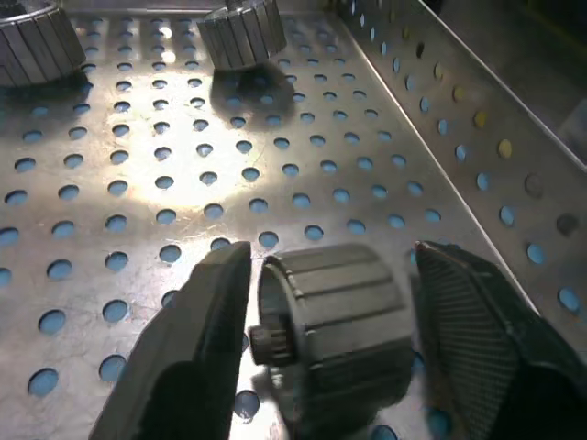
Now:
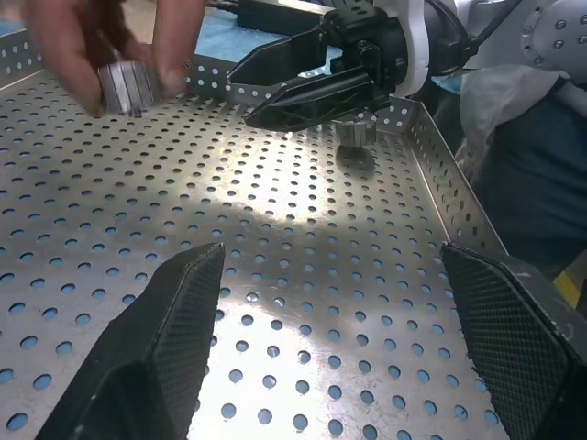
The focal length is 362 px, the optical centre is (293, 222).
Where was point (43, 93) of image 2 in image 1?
out of view
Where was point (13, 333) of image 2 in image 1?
out of view
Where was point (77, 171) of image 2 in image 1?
out of view
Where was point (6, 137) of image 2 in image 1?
out of view
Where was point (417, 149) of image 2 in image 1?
[364, 39]
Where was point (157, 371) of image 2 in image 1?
on the gripper
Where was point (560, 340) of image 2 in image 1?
on the gripper
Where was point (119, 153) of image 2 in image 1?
out of view
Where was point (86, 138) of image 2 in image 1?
out of view
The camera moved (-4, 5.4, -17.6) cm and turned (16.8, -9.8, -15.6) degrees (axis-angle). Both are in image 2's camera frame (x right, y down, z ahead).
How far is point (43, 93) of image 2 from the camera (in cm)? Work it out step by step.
Same point in image 1: out of view, so can't triangulate
Estimated depth ≈ 34.3 cm
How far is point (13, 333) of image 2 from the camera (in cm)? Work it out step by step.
Same point in image 1: out of view, so can't triangulate
Estimated depth ≈ 16.0 cm
